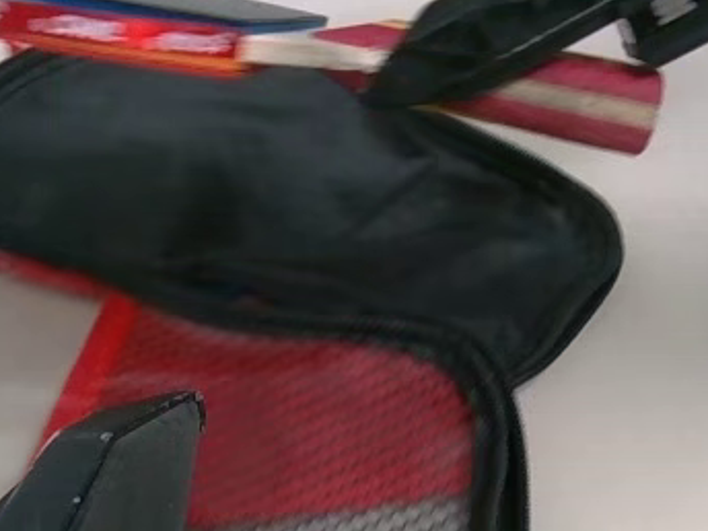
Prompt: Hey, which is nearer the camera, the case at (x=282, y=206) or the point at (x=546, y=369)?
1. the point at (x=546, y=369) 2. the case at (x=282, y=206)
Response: 1

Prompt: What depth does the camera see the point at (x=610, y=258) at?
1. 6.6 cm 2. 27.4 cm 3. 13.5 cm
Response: 2

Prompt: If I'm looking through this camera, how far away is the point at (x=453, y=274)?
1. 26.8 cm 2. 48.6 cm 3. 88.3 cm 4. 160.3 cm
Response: 1

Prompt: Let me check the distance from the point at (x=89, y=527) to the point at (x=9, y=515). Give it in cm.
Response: 0.7 cm

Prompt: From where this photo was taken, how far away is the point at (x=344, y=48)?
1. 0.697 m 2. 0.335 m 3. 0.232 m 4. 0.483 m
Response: 3

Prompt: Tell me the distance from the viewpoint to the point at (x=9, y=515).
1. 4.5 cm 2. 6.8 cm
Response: 2

